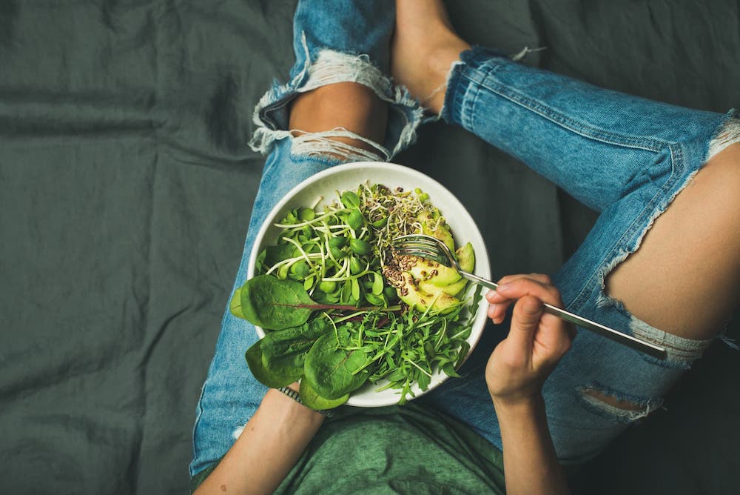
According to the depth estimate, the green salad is 51 centimetres from the camera.
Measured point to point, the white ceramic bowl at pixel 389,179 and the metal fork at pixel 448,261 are 8 centimetres apart.
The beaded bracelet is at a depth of 56 centimetres.
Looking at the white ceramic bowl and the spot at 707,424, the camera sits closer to the white ceramic bowl.
